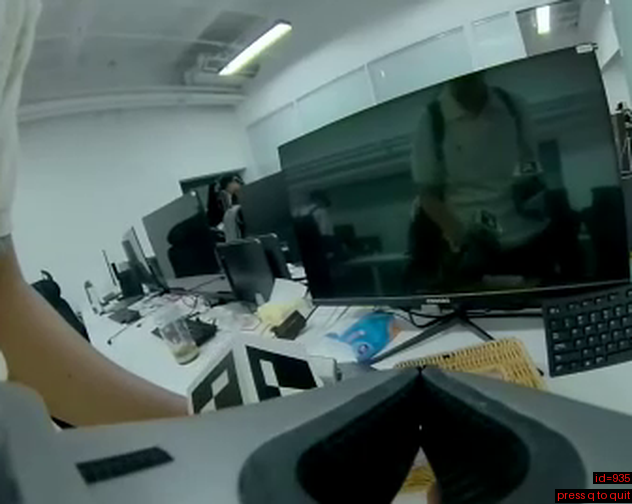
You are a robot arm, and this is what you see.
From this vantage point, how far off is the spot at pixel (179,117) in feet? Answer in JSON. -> {"answer_ft": 12.8}
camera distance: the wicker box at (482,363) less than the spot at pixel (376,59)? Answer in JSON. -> {"answer": true}
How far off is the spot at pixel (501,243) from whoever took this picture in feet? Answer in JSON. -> {"answer_ft": 1.2}
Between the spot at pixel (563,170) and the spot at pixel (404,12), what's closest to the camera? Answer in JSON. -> {"answer": "spot at pixel (563,170)"}
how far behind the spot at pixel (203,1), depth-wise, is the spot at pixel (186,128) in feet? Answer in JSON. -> {"answer_ft": 4.8}
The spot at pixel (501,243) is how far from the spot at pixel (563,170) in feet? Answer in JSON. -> {"answer_ft": 0.5}
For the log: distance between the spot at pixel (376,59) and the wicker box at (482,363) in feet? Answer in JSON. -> {"answer_ft": 10.3}
